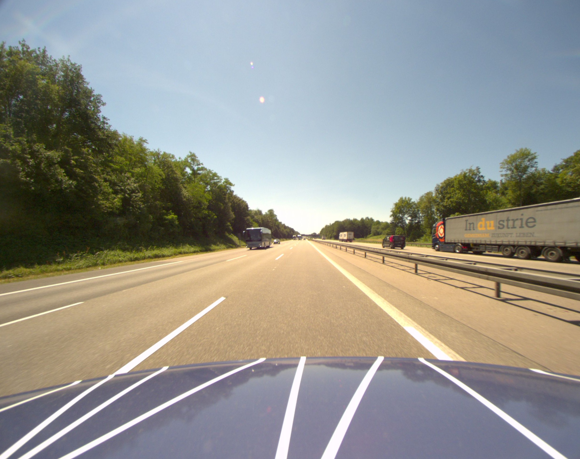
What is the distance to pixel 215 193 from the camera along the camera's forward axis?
50062 millimetres

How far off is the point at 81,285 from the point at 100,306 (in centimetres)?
505

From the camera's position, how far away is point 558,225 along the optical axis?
13.8 metres

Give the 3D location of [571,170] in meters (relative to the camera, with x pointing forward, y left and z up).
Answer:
(39.23, -51.08, 10.58)

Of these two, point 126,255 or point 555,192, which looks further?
point 555,192

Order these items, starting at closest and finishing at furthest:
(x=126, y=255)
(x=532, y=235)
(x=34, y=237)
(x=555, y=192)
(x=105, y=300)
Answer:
1. (x=105, y=300)
2. (x=532, y=235)
3. (x=34, y=237)
4. (x=126, y=255)
5. (x=555, y=192)

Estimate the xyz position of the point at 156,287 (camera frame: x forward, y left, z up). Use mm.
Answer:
(8819, 5003, -2190)

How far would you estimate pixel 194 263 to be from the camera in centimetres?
1778

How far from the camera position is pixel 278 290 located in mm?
7349

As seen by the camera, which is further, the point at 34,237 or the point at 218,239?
the point at 218,239

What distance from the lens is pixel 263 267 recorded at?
13381 millimetres

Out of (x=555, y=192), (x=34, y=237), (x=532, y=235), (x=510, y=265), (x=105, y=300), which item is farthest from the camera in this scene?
(x=555, y=192)

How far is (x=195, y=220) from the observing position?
37066 mm

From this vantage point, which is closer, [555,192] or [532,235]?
[532,235]

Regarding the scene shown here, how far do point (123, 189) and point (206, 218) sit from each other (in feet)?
61.2

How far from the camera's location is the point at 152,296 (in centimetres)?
732

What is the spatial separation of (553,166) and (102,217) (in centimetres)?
8252

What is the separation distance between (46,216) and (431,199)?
275 feet

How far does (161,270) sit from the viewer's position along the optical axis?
14.1 m

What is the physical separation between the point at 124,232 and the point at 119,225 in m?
1.18

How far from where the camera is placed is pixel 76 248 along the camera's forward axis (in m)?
18.4

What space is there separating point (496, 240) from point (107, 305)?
83.7ft

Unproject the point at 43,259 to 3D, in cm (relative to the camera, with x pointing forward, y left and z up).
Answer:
(1539, 1555, -199)
